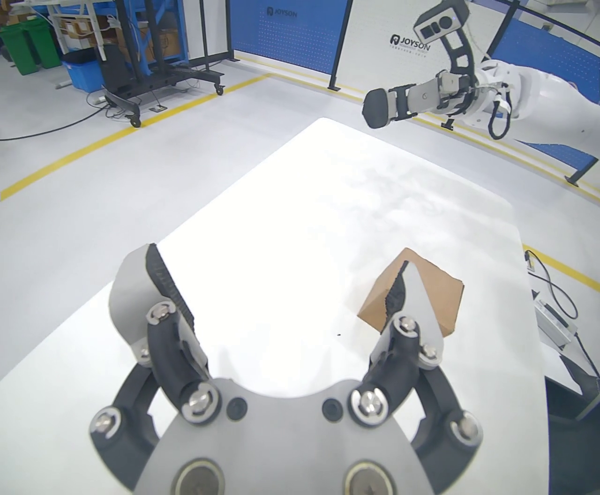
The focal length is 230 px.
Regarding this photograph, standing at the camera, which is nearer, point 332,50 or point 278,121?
point 278,121

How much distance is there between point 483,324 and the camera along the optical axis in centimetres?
33.2

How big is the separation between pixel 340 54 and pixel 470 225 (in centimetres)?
298.6

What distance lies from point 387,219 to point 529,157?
132.09 inches

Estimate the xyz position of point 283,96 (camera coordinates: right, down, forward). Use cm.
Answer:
(-3.1, -169.7, 240.4)

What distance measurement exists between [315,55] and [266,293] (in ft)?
10.989

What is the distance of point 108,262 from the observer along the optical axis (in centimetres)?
96.1

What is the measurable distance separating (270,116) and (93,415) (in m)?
2.333

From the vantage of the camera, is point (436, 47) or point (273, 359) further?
point (436, 47)

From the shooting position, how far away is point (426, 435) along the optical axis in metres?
0.065

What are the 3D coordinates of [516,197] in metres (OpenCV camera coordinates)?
(1.970, -0.463, 1.797)

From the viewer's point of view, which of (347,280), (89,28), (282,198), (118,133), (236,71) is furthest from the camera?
(236,71)

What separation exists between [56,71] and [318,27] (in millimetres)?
3089

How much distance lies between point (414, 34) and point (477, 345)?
9.931 ft

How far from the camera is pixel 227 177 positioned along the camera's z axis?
141.9cm

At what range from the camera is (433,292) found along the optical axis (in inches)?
9.89

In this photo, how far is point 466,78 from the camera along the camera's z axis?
0.298 m

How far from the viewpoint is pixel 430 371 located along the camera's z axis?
0.077 metres

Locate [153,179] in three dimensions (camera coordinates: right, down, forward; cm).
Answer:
(-80.0, -43.1, 132.4)

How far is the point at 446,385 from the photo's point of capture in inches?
2.88

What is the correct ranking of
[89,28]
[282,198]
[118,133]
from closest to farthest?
1. [282,198]
2. [118,133]
3. [89,28]

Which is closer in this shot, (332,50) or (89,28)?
(89,28)

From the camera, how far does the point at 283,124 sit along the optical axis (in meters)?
1.983
